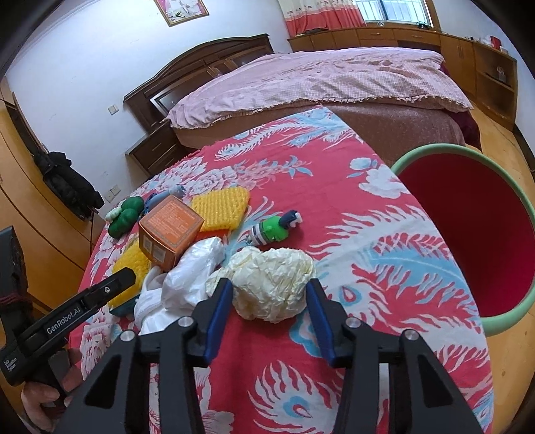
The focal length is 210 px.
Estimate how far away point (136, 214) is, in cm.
31.5
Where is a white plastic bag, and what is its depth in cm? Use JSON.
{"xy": [192, 270], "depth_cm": 14.4}
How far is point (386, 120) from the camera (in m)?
0.475
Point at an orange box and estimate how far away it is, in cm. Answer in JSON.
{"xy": [169, 230], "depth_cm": 15.8}
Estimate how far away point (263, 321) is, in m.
0.136
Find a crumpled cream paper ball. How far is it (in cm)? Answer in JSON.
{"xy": [273, 284], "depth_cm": 11.2}
